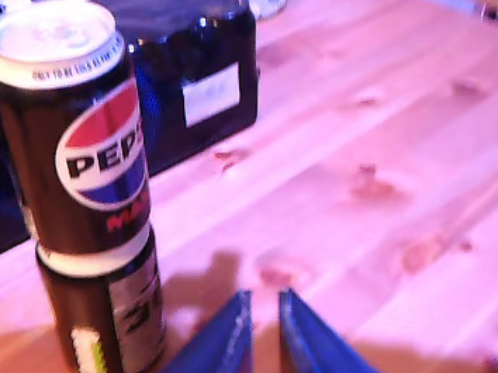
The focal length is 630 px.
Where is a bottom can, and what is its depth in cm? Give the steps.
Location: (107, 303)
Edge pixels: (56, 317), (161, 298)
Size in pixels = √((161 − 56)² + (317 − 298)²) = 107 px
True size ≈ 5.9 cm
Distance from the camera = focal length × true size ÷ size in pixels = 630 × 5.9 ÷ 107 = 34.7 cm
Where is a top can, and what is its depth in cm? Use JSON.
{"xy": [47, 44], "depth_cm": 26.5}
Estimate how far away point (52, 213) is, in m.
0.301
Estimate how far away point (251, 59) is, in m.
0.567
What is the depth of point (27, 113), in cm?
26.5
